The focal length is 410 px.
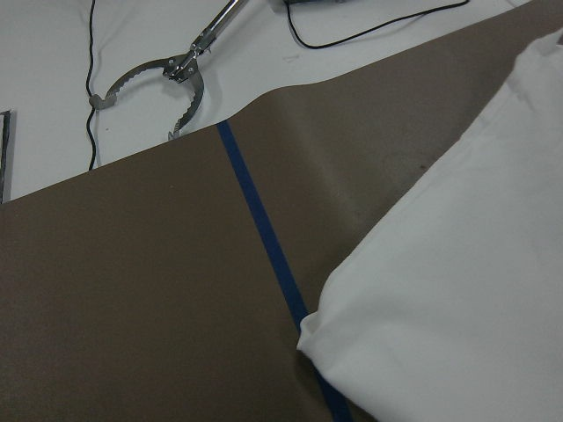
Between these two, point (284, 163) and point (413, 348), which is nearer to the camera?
point (413, 348)

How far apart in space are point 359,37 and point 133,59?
316 mm

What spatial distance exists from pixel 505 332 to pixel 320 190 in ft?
0.472

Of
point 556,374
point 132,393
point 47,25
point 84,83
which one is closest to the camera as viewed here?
point 556,374

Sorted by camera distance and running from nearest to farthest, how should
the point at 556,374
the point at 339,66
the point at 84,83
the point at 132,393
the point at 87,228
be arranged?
the point at 556,374 → the point at 132,393 → the point at 87,228 → the point at 339,66 → the point at 84,83

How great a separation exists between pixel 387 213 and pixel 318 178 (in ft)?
0.190

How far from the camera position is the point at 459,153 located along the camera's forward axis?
0.292 metres

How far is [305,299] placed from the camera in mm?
254

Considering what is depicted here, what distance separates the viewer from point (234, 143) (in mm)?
331

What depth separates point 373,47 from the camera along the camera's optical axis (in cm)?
52.3

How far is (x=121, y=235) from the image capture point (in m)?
0.300

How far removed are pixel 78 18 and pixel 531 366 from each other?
74.9 centimetres

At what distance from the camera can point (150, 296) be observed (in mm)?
271

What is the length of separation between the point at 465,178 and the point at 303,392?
177mm

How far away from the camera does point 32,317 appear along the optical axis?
276 millimetres

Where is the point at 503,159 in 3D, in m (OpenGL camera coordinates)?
(0.154, 0.037, -0.284)

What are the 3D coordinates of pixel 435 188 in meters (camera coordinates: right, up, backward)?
(0.106, 0.017, -0.281)

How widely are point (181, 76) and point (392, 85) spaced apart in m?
0.295

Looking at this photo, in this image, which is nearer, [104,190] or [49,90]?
[104,190]

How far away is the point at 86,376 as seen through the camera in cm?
24.9

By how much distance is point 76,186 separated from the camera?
0.332 metres

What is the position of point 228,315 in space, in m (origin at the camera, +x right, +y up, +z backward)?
(-0.034, -0.064, -0.257)

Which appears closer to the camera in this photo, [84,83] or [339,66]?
[339,66]
